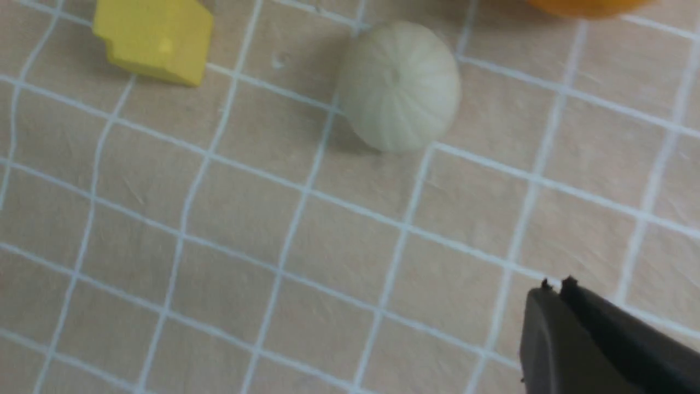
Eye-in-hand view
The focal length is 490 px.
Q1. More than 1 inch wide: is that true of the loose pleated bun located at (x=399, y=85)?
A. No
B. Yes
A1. B.

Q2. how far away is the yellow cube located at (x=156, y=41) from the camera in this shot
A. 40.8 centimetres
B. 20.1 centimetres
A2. B.

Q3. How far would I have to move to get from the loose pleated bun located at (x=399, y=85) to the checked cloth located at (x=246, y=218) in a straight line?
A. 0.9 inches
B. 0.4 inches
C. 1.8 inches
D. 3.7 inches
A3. D.

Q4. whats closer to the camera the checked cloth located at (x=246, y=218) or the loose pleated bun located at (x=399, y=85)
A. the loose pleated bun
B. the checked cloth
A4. A.

